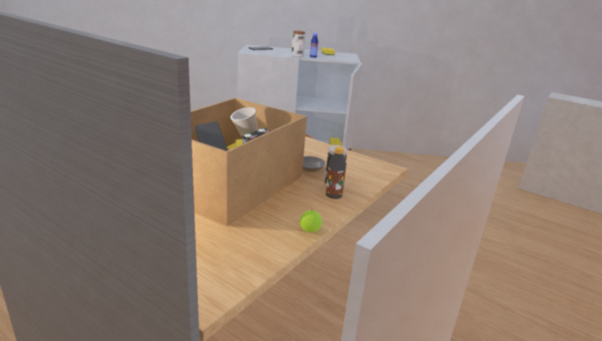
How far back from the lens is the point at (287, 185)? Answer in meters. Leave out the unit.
1.40
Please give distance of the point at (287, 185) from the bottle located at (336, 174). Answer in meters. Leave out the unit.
0.18
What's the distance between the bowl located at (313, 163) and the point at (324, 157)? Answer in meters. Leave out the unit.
0.10
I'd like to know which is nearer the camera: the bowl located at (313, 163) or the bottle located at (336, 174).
bottle
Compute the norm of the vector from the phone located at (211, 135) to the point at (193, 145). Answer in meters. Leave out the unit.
0.16
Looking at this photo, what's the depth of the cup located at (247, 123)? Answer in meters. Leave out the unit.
1.34
